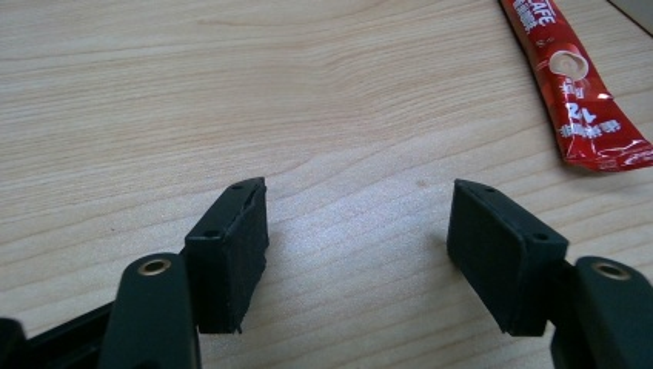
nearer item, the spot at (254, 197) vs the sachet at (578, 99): spot at (254, 197)
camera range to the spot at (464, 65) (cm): 15
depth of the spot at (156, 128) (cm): 13
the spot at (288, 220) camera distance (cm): 11
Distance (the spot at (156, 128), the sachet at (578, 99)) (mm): 165
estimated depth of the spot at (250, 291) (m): 0.08
